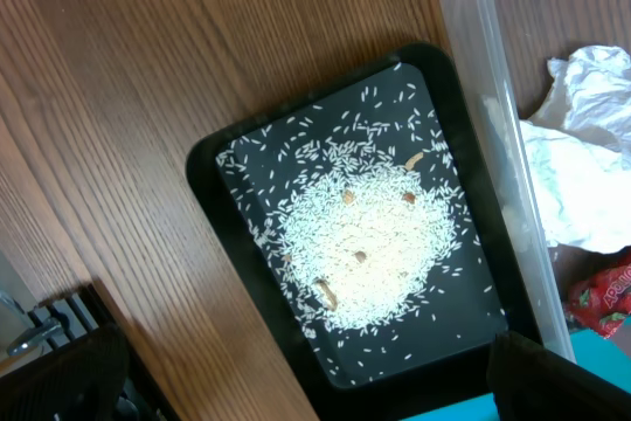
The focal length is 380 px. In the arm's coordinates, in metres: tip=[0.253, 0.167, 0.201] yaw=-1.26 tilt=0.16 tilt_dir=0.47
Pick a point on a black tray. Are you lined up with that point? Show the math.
Black tray: pixel (444, 380)
Spot straight below the gripper: (316, 177)
Error right in the image ~ 0.115 m
Error up in the image ~ -0.176 m
Image right, in the arm's axes = (cos(yaw), sin(yaw)) = (cos(-1.26), sin(-1.26)) = (0.306, -0.952)
Image up, in the arm's axes = (-sin(yaw), cos(yaw)) = (0.952, 0.306)
Move = error right * image right + error up * image up = 0.115 * (0.306, -0.952) + (-0.176) * (0.952, 0.306) = (-0.132, -0.163) m
Target = tip + move = (0.253, 0.167) + (-0.132, -0.163) = (0.121, 0.004) m
Length of the move = sqrt((-0.132)**2 + (-0.163)**2) = 0.210 m
Lined up (within 0.02 m)? 0.210 >= 0.02, so no
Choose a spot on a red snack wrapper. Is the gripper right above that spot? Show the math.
Red snack wrapper: pixel (605, 297)
Spot straight below the gripper: (316, 177)
Error right in the image ~ 0.210 m
Error up in the image ~ -0.076 m
Image right, in the arm's axes = (cos(yaw), sin(yaw)) = (cos(-1.26), sin(-1.26)) = (0.306, -0.952)
Image up, in the arm's axes = (-sin(yaw), cos(yaw)) = (0.952, 0.306)
Move = error right * image right + error up * image up = 0.210 * (0.306, -0.952) + (-0.076) * (0.952, 0.306) = (-0.008, -0.223) m
Target = tip + move = (0.253, 0.167) + (-0.008, -0.223) = (0.245, -0.056) m
Length of the move = sqrt((-0.008)**2 + (-0.223)**2) = 0.223 m
Lined up (within 0.02 m)? 0.223 >= 0.02, so no
